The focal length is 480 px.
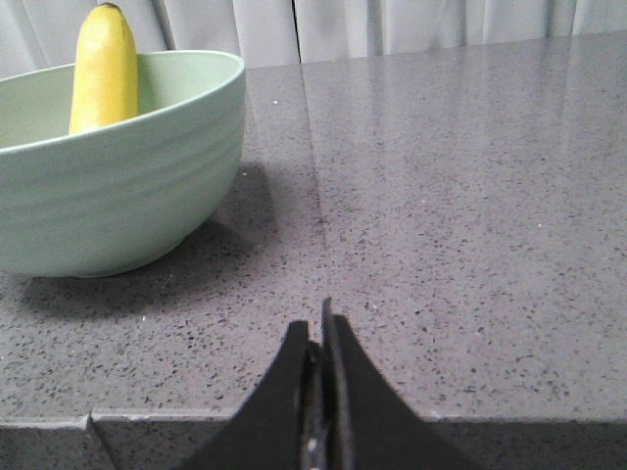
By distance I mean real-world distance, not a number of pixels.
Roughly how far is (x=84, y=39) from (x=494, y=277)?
29.8 cm

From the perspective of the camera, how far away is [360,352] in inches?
3.72

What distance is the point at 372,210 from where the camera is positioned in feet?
1.042

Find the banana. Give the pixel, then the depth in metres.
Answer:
[104,67], 0.321 metres

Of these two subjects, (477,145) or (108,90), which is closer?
(108,90)

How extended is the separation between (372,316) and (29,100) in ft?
0.932

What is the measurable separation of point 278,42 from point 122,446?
646mm

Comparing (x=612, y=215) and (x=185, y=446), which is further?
(x=612, y=215)

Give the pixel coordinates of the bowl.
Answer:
[108,186]

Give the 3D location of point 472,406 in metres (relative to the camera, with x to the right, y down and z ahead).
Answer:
(0.060, 0.068, 0.180)

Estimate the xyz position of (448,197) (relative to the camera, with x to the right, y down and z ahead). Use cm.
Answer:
(9.1, -1.8, 32.0)

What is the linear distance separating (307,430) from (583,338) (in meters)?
0.173

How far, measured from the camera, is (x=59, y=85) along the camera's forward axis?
349 millimetres

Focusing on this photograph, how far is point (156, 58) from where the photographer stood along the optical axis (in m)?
0.352

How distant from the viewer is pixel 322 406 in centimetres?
9.9

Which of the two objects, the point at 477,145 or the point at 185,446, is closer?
the point at 185,446

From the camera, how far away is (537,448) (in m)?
0.177

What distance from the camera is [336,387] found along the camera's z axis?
83 mm

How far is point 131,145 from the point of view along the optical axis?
8.12 inches
